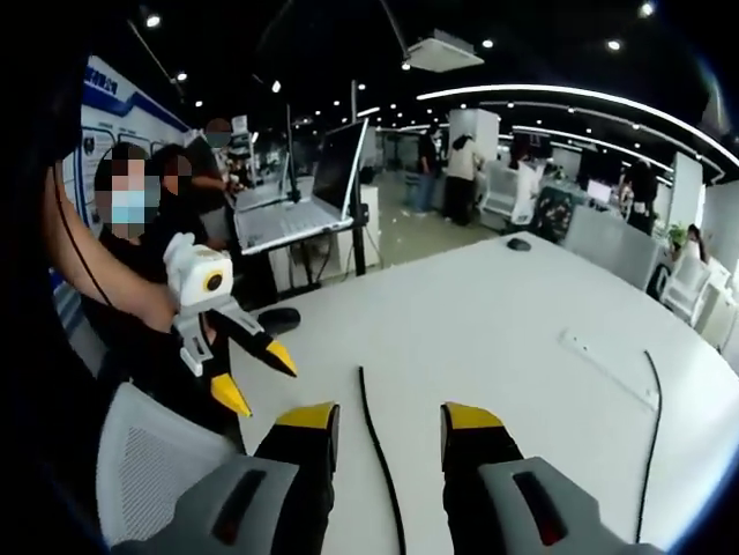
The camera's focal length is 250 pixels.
- Can you tell how far the point at [413, 380] is from the camera (mm)? Answer in JSON.
- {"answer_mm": 352}
- I'm checking: the point at [457, 304] further than 800 mm from the camera? Answer in JSON.
- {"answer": false}
- what depth is the point at [387, 152] at
I need it in mm. Answer in JSON.
- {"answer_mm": 4964}
- Please determine how far apart the point at [574, 396] and the point at [413, 380] are. I need it in mm. Answer in JSON.
- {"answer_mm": 283}
- In this picture, how far from the camera is the point at [437, 200] (mm)? Answer in JSON.
- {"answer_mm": 3916}
- Of the point at [534, 387] and the point at [400, 237], which one is farther from the camera? Answer in JSON.
- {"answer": "point at [400, 237]"}
- Range to the point at [574, 396] (mm)? Answer in JSON.
- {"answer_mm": 281}
- what's the real distance the point at [534, 387] to the point at [387, 152]
I need it in mm. Answer in JSON.
- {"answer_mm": 5679}
